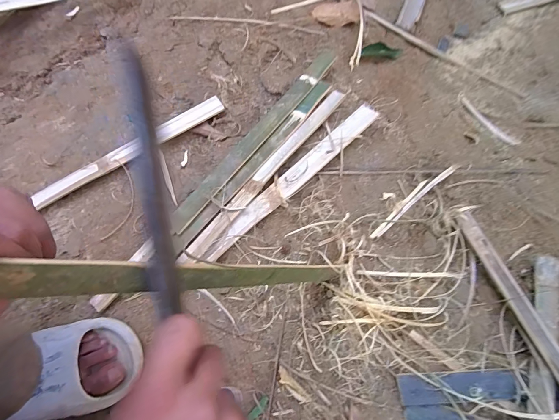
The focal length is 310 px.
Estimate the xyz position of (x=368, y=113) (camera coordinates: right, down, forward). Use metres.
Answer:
(0.146, -0.159, 0.506)

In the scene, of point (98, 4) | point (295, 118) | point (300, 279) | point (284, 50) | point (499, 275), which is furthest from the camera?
point (98, 4)

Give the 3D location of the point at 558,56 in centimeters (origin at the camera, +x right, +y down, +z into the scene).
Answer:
(51.1, -28.2, 56.2)

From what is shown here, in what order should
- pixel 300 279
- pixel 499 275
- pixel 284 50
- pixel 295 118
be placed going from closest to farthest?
pixel 300 279
pixel 499 275
pixel 295 118
pixel 284 50

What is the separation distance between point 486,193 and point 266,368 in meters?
0.42

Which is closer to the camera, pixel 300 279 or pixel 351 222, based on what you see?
pixel 300 279

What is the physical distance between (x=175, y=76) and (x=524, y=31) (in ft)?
2.17

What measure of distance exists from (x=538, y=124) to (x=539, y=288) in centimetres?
28.4

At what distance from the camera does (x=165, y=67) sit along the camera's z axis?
582mm

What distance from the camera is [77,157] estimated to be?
0.53 m

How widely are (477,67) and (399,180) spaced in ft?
0.92

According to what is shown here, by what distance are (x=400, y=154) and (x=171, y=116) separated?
16.03 inches

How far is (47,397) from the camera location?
36.4 centimetres

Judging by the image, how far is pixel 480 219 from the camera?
0.47 metres

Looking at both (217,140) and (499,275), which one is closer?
(499,275)

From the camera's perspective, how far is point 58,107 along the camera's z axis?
573 millimetres

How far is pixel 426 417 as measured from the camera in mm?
371

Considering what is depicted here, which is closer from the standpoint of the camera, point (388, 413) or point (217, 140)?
point (388, 413)

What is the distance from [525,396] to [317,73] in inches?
21.27

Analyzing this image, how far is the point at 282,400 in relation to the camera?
1.315 ft

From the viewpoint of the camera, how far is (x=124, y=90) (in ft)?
1.88

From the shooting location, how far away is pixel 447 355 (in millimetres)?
390

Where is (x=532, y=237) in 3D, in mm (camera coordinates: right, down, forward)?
(376, 40, 454)
